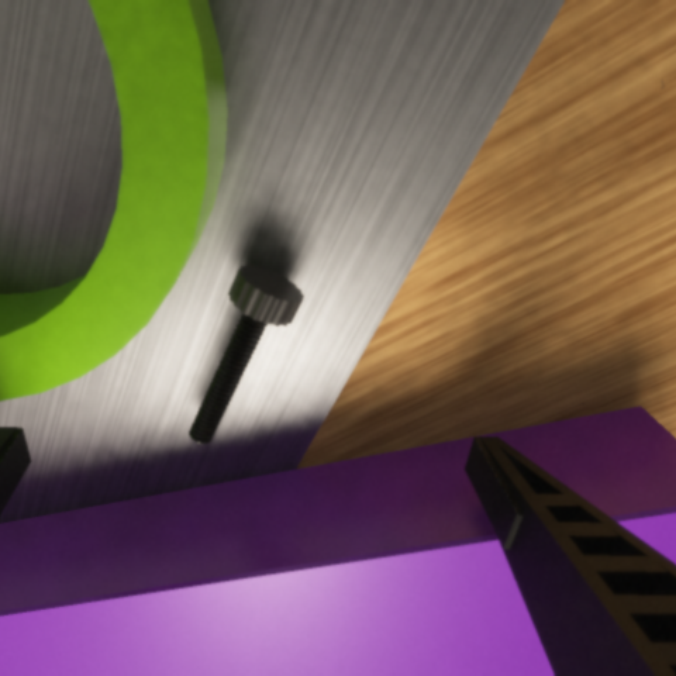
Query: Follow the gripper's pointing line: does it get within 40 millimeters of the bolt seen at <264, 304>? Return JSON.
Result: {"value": true}
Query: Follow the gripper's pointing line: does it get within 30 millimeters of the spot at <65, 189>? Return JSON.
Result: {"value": false}
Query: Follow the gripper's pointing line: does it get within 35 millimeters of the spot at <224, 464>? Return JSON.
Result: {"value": true}
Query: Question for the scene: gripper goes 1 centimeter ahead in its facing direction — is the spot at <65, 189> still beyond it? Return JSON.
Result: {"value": true}
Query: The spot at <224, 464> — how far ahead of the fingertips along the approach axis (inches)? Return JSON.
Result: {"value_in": 0.8}
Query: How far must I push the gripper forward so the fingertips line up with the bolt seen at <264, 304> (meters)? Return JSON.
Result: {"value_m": 0.007}
